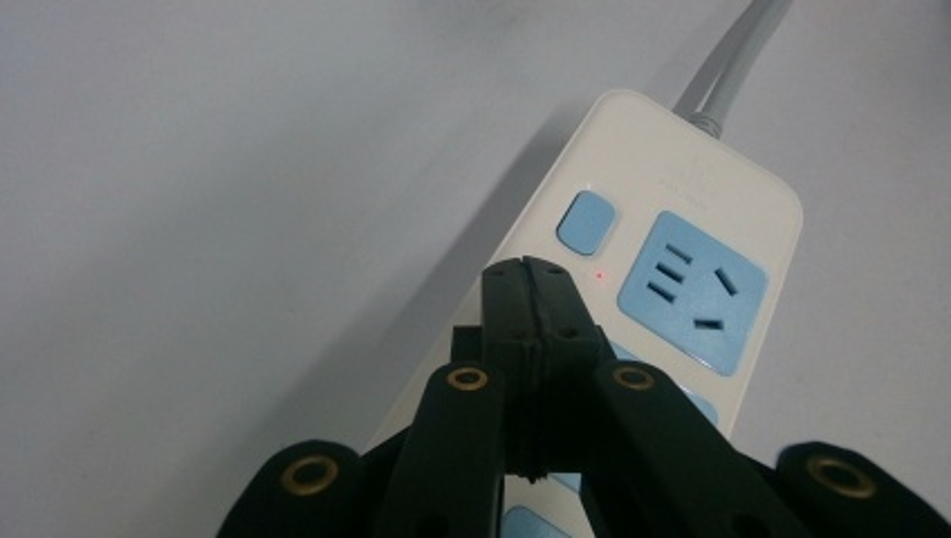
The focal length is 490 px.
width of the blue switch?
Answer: 1.2 cm.
